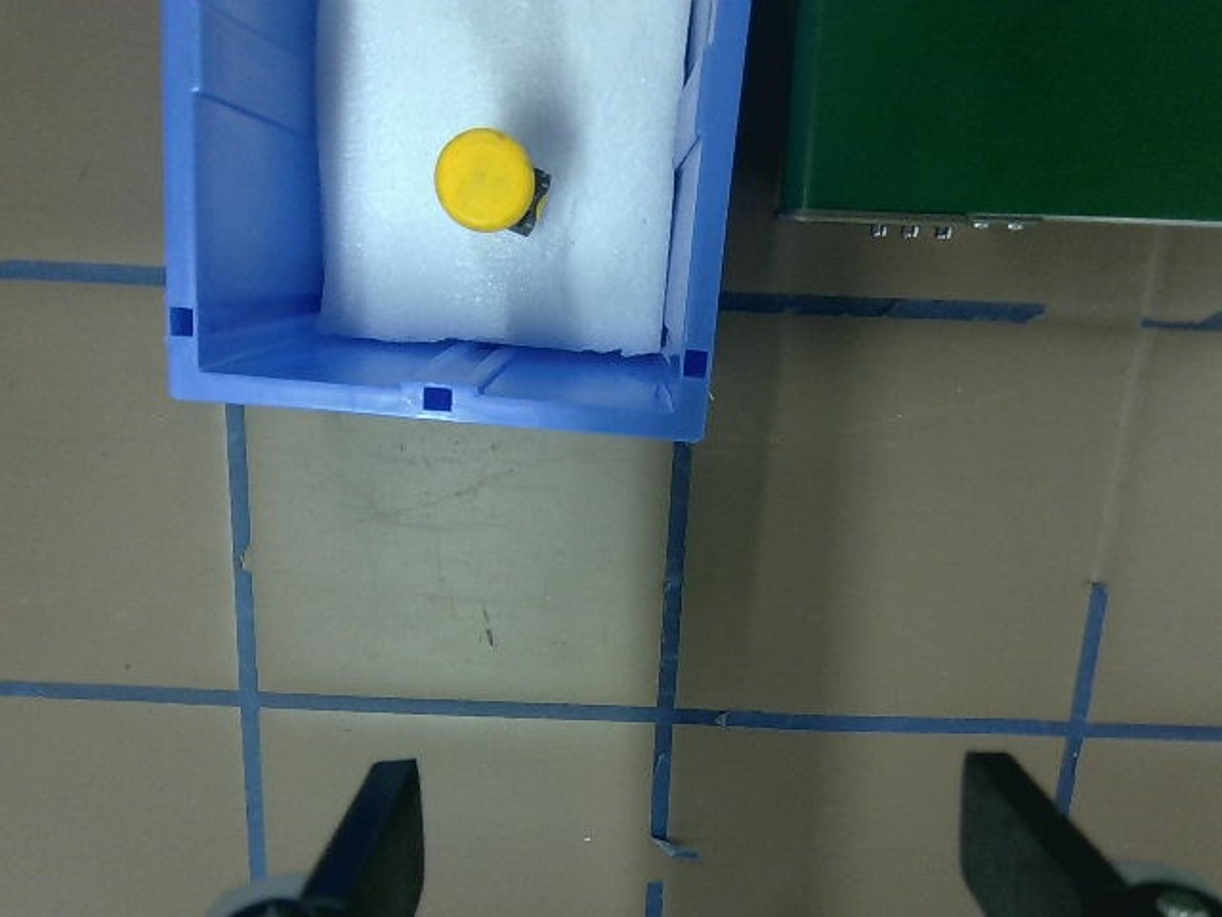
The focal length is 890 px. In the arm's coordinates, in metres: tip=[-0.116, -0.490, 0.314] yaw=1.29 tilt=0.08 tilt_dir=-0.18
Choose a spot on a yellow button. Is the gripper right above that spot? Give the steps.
Yellow button: at (485, 172)
Where the gripper would land: (638, 456)
Gap right in the image: about -0.059 m
Gap up in the image: about 0.133 m
Image right, in the arm's axes = (cos(yaw), sin(yaw)) = (cos(1.29), sin(1.29)) = (0.277, 0.961)
Image up, in the arm's axes = (-sin(yaw), cos(yaw)) = (-0.961, 0.277)
Move = gap right * image right + gap up * image up = -0.059 * (0.277, 0.961) + 0.133 * (-0.961, 0.277) = (-0.144, -0.020) m
Goal = tip + move = (-0.116, -0.490) + (-0.144, -0.020) = (-0.260, -0.510) m
Distance to move = sqrt((-0.144)^2 + (-0.020)^2) = 0.145 m
Lined up (within 0.02 m)? 0.145 >= 0.02, so no
